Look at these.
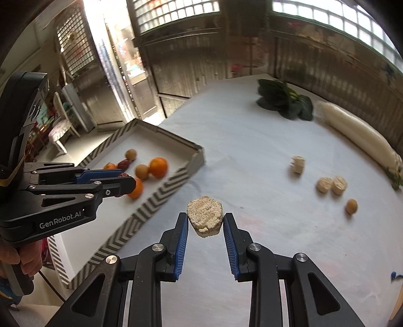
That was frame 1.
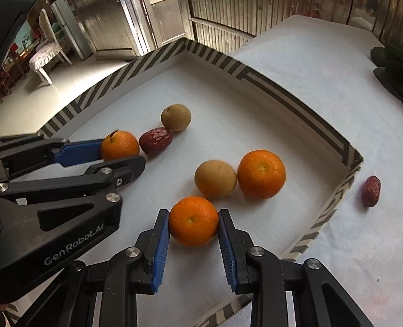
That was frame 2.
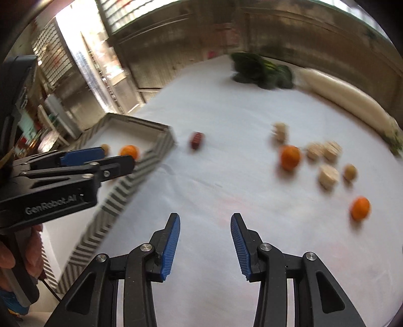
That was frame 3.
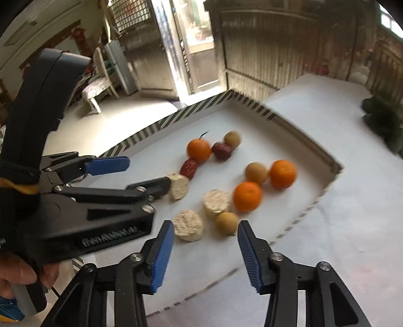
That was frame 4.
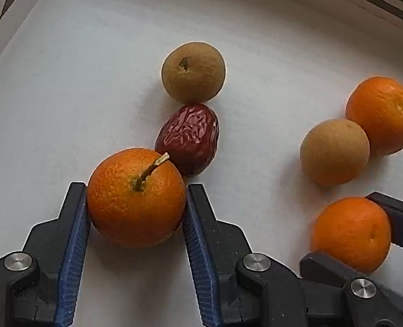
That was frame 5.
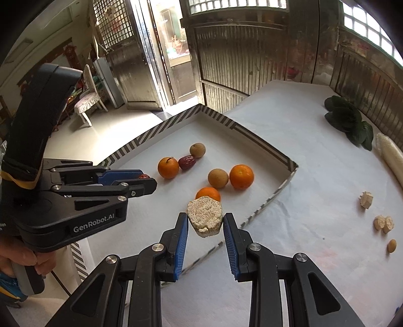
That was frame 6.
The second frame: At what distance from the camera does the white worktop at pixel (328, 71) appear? ~199 mm
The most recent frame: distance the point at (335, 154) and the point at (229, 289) ~304 mm
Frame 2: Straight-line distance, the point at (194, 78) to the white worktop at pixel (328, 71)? ~187 mm
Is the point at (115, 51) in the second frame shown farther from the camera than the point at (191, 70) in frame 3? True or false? True
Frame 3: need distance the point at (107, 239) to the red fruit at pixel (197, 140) ~194 mm
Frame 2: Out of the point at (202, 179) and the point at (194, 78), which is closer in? The point at (202, 179)
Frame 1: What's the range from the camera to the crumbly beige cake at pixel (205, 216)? ~115 mm
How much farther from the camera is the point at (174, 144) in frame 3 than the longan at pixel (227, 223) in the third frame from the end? 80 mm
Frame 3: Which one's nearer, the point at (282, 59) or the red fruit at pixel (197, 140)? The red fruit at pixel (197, 140)
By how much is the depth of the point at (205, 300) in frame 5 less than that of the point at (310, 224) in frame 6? 82 mm
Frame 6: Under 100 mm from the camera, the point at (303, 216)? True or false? False
